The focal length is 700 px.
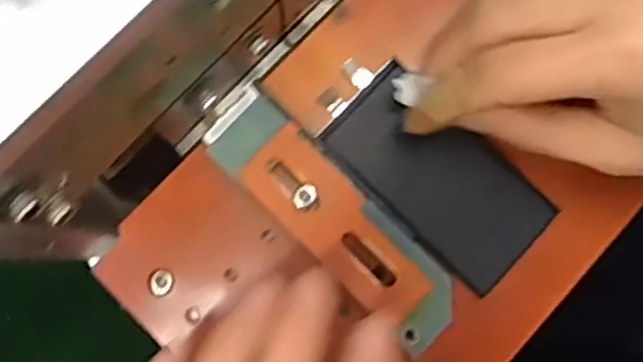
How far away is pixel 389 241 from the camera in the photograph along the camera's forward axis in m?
0.258

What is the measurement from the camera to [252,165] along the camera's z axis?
0.258 m

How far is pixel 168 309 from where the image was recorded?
0.871 feet

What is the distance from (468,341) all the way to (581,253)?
0.056m

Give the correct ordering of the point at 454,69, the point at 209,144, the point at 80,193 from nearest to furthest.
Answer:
1. the point at 80,193
2. the point at 454,69
3. the point at 209,144

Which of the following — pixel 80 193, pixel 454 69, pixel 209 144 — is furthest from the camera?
pixel 209 144

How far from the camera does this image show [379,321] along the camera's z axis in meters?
0.219

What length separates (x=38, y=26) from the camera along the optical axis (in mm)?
138

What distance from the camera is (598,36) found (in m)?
0.204

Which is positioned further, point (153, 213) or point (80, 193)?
point (153, 213)

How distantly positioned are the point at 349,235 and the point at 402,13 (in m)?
0.092

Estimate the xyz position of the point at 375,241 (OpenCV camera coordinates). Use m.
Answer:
(0.019, 0.021, 0.258)

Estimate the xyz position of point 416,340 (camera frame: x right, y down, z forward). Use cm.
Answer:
(3.4, 5.6, 26.0)

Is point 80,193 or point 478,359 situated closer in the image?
point 80,193

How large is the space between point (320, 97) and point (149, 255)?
8.9 cm

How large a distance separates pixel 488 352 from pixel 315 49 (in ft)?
0.439

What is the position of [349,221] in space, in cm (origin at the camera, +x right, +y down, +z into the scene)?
(1.0, 1.4, 25.8)

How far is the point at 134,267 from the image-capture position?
0.266m

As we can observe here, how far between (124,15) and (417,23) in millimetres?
160

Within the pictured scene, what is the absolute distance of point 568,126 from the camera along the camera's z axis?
0.235 metres

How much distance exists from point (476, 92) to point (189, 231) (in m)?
0.120

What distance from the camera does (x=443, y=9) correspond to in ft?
0.915
